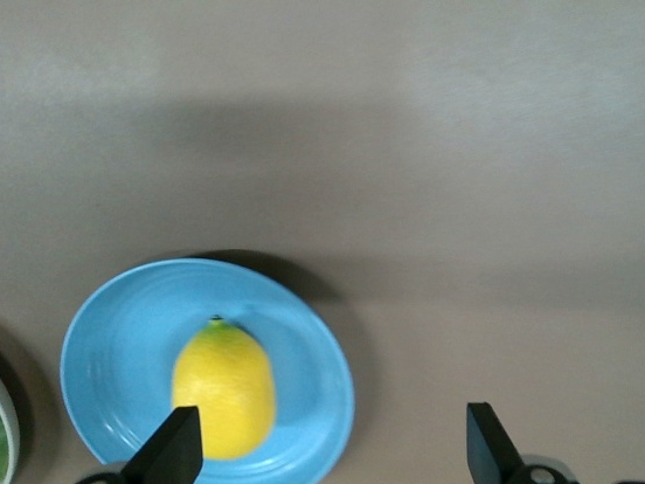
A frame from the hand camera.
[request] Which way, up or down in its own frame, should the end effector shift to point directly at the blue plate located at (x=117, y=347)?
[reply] down
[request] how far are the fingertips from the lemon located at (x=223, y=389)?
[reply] 12.5 cm
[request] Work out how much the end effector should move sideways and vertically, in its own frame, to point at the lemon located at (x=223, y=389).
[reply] 7.1 cm left, then 3.6 cm down
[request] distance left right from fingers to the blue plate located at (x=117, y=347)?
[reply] 16.0 cm left
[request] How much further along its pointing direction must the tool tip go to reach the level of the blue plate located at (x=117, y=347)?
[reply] 14.8 cm
